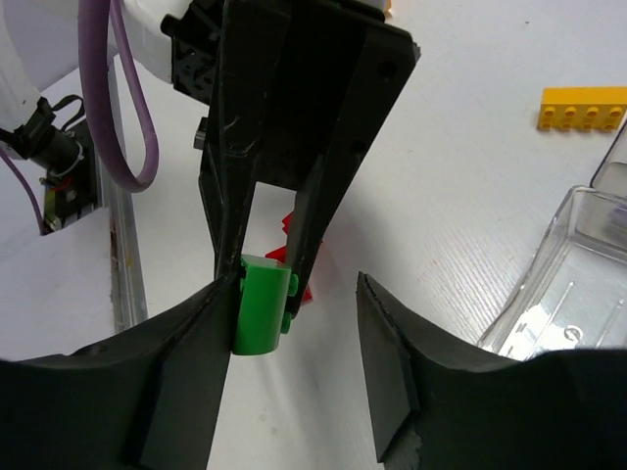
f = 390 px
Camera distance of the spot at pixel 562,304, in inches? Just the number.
11.5
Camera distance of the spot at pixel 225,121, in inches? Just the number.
5.8
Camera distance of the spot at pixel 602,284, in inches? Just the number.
11.4
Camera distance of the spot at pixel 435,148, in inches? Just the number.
15.6
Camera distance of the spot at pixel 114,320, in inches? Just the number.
17.5
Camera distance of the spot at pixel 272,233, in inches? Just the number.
16.6
